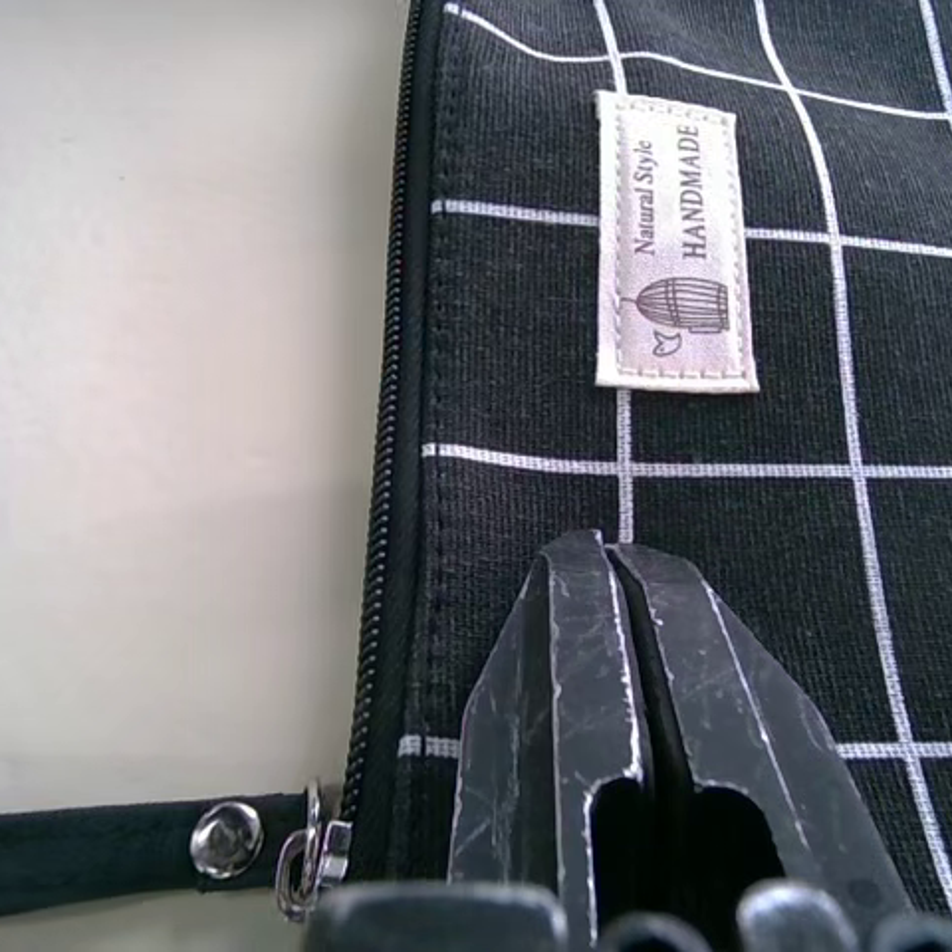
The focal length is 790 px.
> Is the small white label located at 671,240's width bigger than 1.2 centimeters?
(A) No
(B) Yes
(B)
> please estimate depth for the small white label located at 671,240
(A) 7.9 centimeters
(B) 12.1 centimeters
(B)
